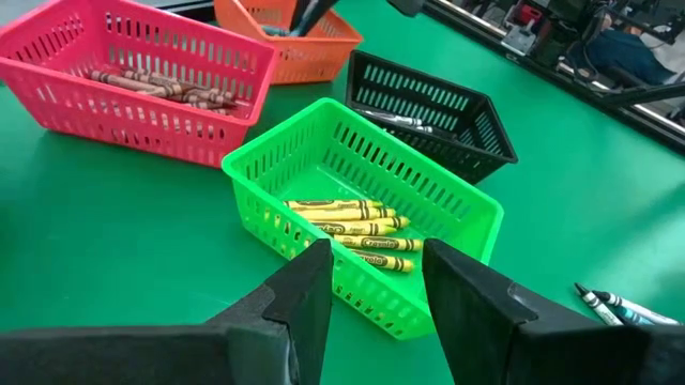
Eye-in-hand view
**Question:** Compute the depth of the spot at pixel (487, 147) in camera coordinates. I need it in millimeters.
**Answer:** 332 millimeters.

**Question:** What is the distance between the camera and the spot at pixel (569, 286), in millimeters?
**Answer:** The camera is 292 millimeters from the spot at pixel (569, 286).

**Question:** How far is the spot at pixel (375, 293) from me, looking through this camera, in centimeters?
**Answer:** 18.5 centimeters from the camera.

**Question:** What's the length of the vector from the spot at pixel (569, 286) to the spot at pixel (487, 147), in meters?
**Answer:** roughly 0.141 meters

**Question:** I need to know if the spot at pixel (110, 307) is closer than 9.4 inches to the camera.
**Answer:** yes

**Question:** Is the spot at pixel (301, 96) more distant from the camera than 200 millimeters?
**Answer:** yes

